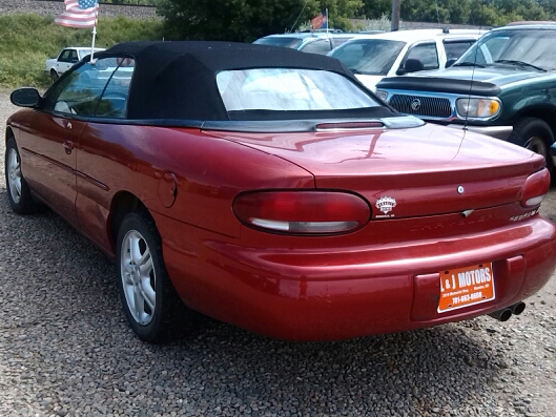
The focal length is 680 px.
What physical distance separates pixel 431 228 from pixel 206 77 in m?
1.43

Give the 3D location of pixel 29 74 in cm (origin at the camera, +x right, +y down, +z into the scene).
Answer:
(-895, -485, 2447)

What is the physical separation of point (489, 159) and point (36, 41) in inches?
1293

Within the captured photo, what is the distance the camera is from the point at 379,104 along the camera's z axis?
13.0ft

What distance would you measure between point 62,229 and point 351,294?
3.31 m

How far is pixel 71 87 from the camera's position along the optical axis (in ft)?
15.0

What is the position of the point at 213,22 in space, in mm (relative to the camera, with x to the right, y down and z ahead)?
(-3016, -8751, 31819)

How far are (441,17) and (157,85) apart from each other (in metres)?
47.1

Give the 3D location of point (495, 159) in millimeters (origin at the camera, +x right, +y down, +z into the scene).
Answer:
(972, -221, 3026)

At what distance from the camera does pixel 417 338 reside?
3.51 m

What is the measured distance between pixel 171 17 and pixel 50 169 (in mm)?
29973

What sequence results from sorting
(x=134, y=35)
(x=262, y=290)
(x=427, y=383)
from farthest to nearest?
1. (x=134, y=35)
2. (x=427, y=383)
3. (x=262, y=290)

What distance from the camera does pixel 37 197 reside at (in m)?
5.13

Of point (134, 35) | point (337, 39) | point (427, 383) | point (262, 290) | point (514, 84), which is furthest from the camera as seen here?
point (134, 35)

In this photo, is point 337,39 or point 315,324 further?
point 337,39

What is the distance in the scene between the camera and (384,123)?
3.52 meters

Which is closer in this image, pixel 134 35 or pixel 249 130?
pixel 249 130

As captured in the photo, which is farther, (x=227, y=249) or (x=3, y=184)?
(x=3, y=184)

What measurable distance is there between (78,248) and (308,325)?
2691mm

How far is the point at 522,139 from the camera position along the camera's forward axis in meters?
6.58

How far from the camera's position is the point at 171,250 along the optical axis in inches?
118

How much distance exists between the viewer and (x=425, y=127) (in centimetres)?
365

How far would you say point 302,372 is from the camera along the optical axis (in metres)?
3.14
